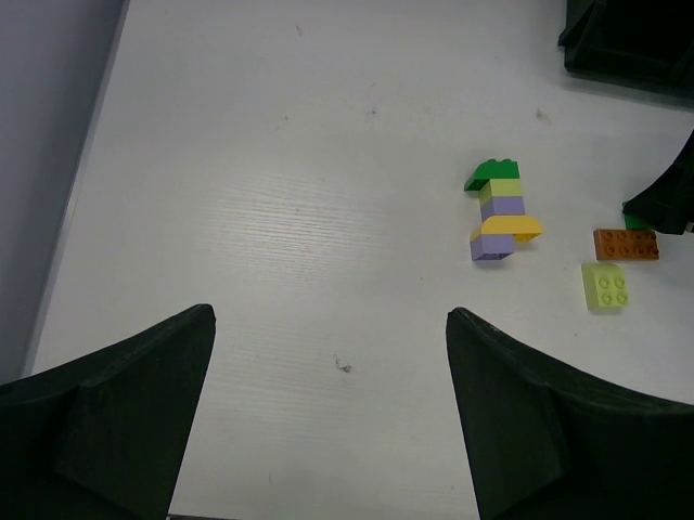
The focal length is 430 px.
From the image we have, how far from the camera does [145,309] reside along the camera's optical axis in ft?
1.300

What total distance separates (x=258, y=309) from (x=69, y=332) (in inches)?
6.86

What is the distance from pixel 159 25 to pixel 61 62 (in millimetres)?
111

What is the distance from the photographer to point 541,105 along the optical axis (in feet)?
1.562

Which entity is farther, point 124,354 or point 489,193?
point 489,193

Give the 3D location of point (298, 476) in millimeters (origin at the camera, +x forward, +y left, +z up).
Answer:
(373, 39, -186)

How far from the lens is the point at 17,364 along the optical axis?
1.250ft

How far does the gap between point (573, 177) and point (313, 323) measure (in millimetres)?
322

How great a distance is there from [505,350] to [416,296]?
319mm

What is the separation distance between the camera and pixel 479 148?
0.458 meters

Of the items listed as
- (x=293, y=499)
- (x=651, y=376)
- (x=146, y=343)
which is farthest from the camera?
(x=651, y=376)

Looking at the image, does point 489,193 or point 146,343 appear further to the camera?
point 489,193

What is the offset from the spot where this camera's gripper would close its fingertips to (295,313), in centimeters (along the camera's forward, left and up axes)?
(25.5, 3.9, -2.8)

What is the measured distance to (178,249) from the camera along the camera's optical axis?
0.411 m

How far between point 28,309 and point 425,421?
387 millimetres

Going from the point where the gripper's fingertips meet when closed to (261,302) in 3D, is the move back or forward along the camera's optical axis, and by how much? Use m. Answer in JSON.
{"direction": "forward", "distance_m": 0.256}

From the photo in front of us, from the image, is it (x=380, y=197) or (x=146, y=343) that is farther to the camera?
(x=380, y=197)

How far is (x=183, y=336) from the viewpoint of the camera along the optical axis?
122 mm

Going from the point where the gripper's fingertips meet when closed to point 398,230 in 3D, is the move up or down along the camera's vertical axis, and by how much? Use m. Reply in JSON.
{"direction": "up", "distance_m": 0.054}

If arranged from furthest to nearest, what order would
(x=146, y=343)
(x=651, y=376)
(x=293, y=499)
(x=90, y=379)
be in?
1. (x=651, y=376)
2. (x=293, y=499)
3. (x=146, y=343)
4. (x=90, y=379)

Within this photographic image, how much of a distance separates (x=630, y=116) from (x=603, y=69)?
66mm

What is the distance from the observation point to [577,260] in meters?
0.437

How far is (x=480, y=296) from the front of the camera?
0.421 meters

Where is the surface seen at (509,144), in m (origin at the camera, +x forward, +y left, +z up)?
(0.462, -0.182, 0.134)

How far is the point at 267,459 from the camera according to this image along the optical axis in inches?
14.73

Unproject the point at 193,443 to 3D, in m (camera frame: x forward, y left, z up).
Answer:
(0.373, 0.132, -0.157)

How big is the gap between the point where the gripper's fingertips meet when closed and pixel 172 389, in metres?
0.056
